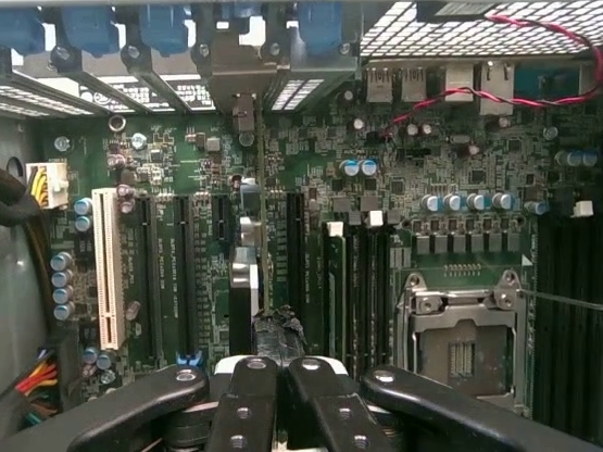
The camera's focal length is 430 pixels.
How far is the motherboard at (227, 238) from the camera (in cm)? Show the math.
True size: about 27.5 cm
Edges: (51, 232), (537, 250)
Size in the image = sqrt((537 - 51)^2 + (250 - 232)^2) = 486 px
Distance from the camera = focal length * true size / size in the image = 430 * 27.5 / 486 = 24.3 cm
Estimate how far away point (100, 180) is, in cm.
23.4
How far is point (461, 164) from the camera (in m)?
0.24
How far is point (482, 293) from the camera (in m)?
0.24
